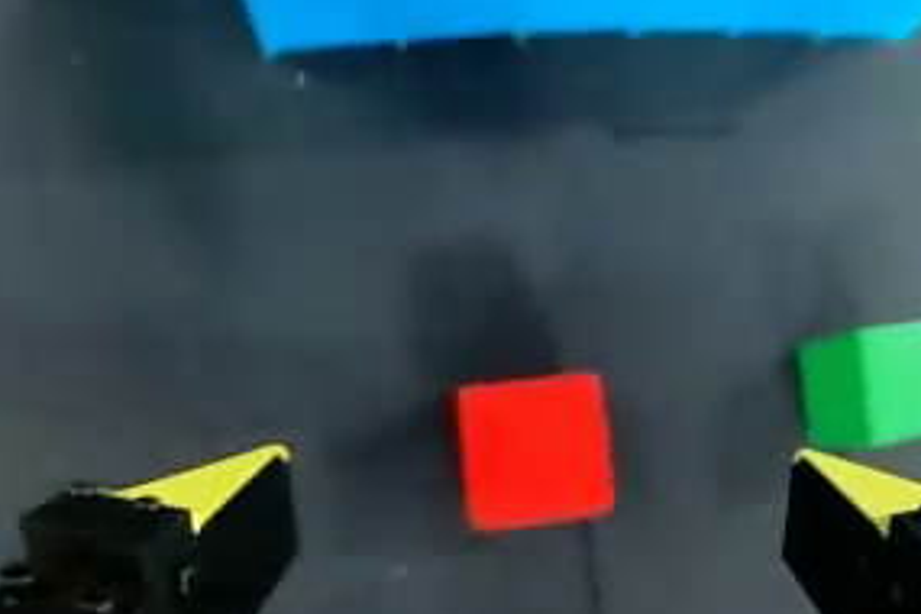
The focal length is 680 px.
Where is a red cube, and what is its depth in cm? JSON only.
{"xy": [534, 437], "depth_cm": 13.4}
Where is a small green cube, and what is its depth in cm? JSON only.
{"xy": [874, 386], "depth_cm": 15.3}
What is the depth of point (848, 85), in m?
0.214
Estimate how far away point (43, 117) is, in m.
0.156
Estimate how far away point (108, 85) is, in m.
0.165
